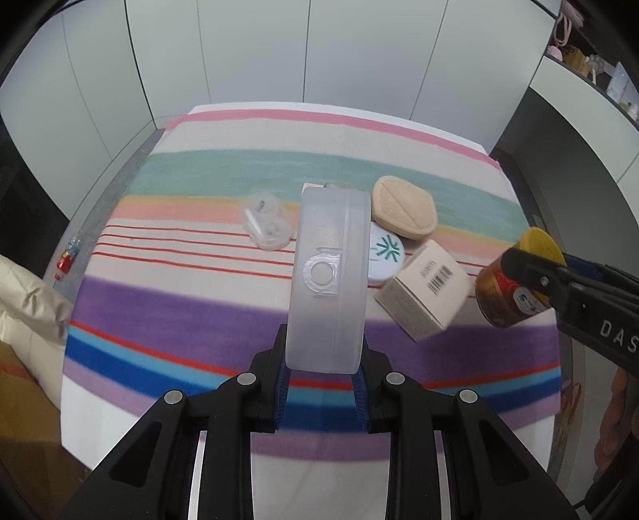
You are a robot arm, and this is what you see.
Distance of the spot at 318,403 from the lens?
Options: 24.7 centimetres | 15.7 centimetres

15.7 centimetres

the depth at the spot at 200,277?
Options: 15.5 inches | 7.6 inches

7.6 inches

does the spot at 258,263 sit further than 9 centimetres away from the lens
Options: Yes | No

Yes

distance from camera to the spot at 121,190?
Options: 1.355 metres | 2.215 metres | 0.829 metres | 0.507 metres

0.829 metres

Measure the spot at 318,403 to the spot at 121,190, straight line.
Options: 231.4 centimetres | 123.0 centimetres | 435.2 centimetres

123.0 centimetres

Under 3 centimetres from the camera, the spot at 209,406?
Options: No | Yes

No

